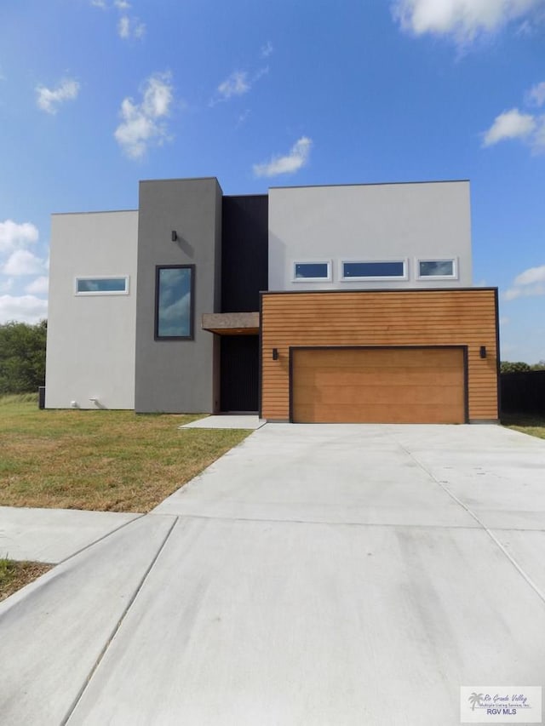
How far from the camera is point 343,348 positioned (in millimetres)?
11727

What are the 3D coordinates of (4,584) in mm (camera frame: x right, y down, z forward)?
(-1740, 1438, 2609)

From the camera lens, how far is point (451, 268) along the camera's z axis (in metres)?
13.9

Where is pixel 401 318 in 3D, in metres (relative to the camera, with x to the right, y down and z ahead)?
(3.73, -1.28, 11.61)

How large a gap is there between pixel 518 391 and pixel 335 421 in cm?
874

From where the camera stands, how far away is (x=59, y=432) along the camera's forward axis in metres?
9.34

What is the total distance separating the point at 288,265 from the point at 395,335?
484cm

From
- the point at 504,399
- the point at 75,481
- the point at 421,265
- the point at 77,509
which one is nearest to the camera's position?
the point at 77,509

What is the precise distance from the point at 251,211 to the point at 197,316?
4.54 metres

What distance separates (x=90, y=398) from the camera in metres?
15.2

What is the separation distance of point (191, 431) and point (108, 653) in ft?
24.7

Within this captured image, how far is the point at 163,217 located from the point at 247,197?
3.17 metres

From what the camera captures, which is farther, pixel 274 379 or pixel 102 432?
pixel 274 379

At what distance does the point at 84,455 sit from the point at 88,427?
394 centimetres

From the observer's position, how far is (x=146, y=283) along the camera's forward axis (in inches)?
553

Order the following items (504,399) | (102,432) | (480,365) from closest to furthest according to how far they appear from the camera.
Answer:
(102,432) → (480,365) → (504,399)

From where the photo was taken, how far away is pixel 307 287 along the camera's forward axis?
14.2 meters

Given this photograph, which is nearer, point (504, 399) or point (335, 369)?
point (335, 369)

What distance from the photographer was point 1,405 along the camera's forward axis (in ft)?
68.5

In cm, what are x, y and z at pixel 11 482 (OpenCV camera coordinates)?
(-326, 149, 502)

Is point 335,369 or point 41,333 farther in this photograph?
point 41,333

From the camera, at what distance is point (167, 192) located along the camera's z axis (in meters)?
14.2

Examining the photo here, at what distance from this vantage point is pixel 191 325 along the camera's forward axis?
13.9 meters
